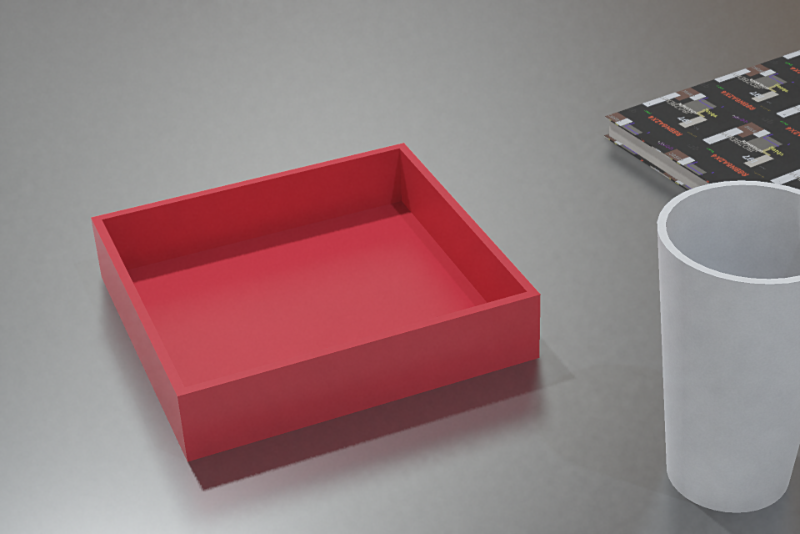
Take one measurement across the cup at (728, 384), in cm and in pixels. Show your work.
Physical size ≈ 12.4 cm
Opposite edges: (728, 181), (728, 511)
Apparent size = 511 - 181 = 330 px
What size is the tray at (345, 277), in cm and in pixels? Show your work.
Physical size ≈ 16.3 cm
Opposite edges: (132, 341), (487, 236)
Apparent size = √((487 - 132)² + (341 - 236)²) = 370 px
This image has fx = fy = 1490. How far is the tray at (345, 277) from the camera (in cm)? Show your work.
Distance = focal length · physical size / apparent size = 1490 · 16.3 / 370 = 65.6 cm
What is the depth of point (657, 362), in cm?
63.6
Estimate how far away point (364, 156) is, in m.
0.727
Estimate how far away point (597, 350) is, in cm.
64.5
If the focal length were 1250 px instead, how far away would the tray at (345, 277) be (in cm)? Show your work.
Distance = focal length · physical size / apparent size = 1250 · 16.3 / 370 = 55.1 cm
